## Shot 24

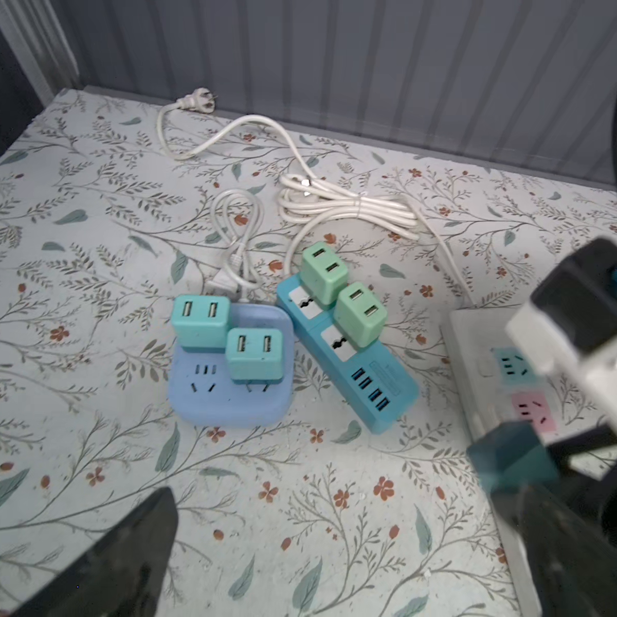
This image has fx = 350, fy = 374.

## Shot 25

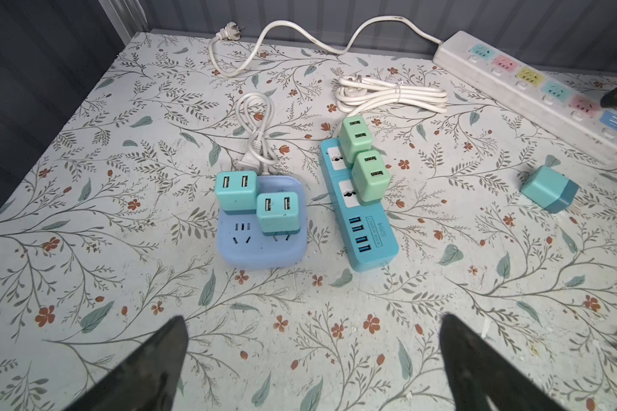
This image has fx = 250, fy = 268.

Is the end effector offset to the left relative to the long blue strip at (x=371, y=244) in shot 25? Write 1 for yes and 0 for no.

1

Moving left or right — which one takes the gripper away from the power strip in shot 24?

Left.

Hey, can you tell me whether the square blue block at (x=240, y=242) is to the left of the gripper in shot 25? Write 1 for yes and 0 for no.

1

